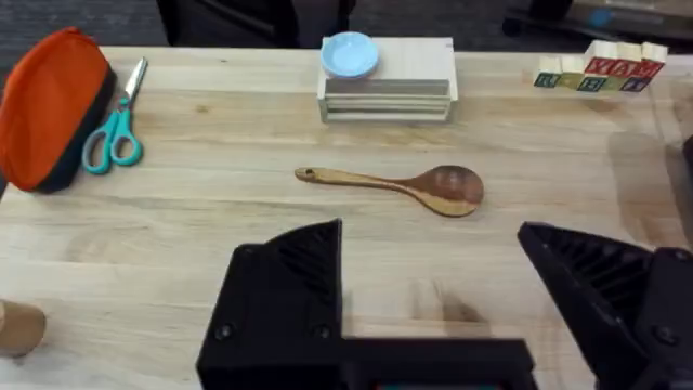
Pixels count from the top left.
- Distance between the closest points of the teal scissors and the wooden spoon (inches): 8.6
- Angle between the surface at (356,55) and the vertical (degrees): 84
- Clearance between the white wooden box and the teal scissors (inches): 9.9
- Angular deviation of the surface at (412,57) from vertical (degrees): 90
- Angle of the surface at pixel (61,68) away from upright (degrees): 32
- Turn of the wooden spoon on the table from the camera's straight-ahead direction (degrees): 84
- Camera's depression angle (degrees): 64
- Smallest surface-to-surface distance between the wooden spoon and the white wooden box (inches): 2.9
